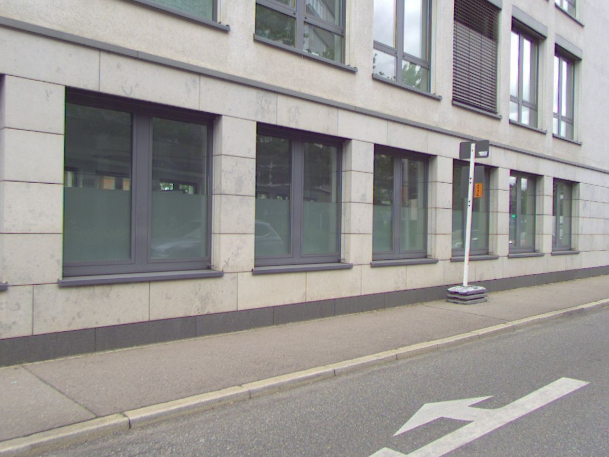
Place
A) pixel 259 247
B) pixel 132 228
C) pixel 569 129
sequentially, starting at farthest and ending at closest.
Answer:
pixel 569 129
pixel 259 247
pixel 132 228

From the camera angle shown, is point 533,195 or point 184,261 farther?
point 533,195

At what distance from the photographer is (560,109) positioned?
15.9 meters

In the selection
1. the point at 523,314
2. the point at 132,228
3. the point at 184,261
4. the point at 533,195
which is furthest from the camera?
the point at 533,195

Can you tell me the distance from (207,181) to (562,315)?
689 cm

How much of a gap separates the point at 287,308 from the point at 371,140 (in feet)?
10.7

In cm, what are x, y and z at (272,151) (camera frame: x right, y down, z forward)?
(-73, -166, 1191)

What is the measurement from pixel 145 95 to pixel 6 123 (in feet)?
5.33

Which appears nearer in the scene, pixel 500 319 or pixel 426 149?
pixel 500 319

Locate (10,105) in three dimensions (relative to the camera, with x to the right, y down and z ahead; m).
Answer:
(-2.88, -1.16, 4.94)

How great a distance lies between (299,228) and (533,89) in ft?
32.1

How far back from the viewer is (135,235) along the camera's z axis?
6.19 meters

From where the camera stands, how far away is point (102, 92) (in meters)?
5.79

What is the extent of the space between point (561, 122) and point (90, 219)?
14.3 m

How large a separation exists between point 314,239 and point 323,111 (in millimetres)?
1900

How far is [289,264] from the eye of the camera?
25.9 ft

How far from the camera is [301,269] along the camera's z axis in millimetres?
7976

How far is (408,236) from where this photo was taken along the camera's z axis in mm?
10404

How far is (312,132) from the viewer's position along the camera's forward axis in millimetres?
8340

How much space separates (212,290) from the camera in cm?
677

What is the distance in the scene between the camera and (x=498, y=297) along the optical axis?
37.1 feet

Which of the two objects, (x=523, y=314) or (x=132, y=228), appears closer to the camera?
(x=132, y=228)

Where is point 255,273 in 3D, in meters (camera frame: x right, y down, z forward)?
(-0.68, 0.60, 7.29)
